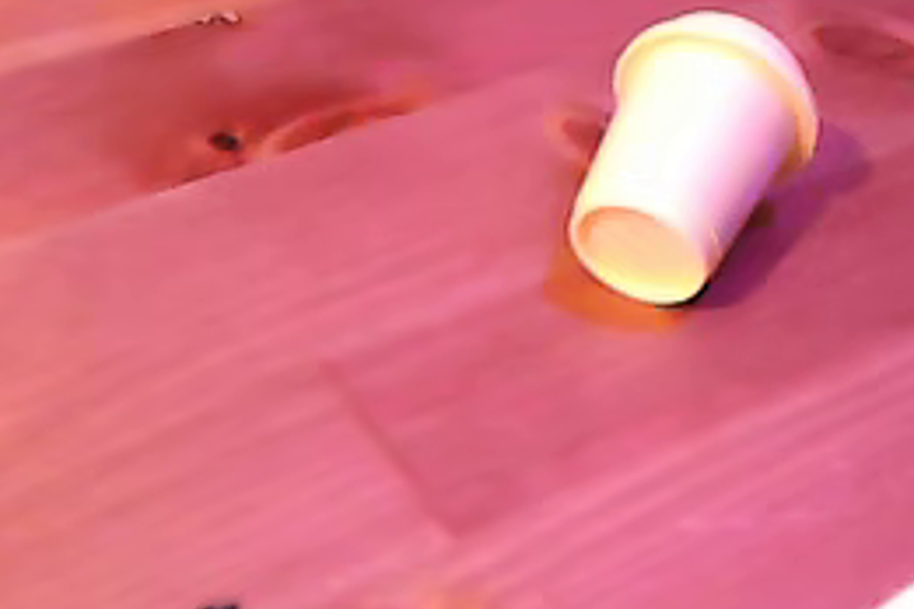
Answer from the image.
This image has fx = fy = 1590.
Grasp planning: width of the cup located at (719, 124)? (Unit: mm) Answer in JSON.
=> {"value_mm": 30}
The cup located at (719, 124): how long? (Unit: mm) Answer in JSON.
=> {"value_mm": 50}
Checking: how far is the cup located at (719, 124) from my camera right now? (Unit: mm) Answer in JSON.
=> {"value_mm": 263}
